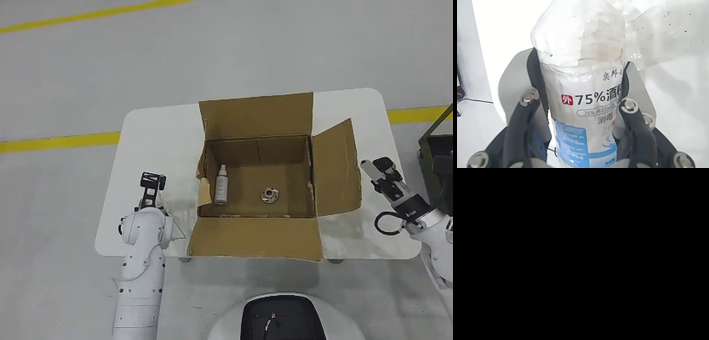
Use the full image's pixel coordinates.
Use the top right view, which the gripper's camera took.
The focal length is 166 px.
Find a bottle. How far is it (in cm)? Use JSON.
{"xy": [577, 37], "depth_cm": 8.8}
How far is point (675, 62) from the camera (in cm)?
13.7
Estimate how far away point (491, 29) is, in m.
0.237
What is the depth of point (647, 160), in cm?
6.4
